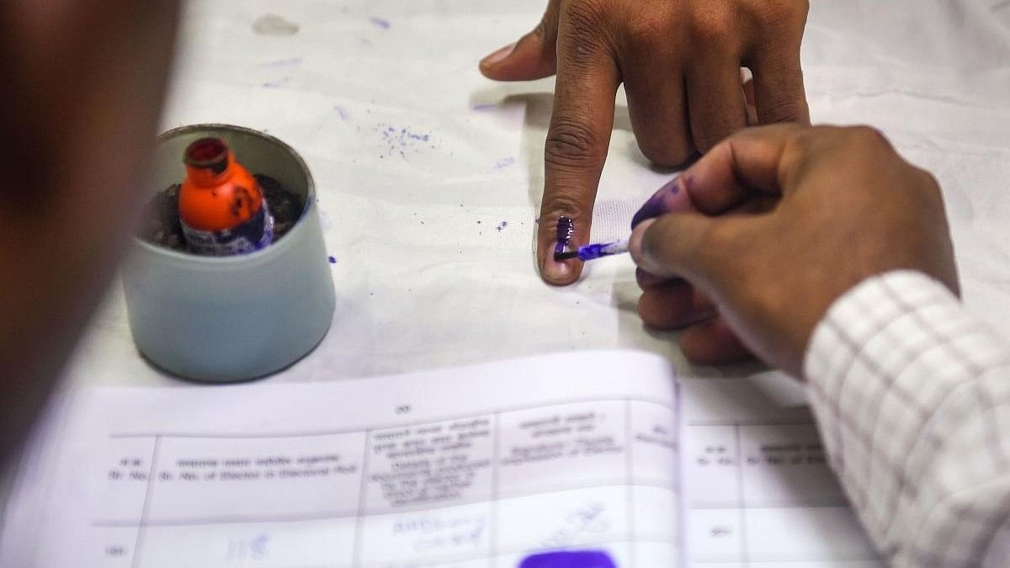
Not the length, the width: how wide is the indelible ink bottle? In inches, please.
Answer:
around 1.1 inches
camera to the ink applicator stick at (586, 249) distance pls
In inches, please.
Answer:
around 20.8 inches
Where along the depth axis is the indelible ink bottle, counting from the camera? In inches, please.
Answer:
around 18.4 inches
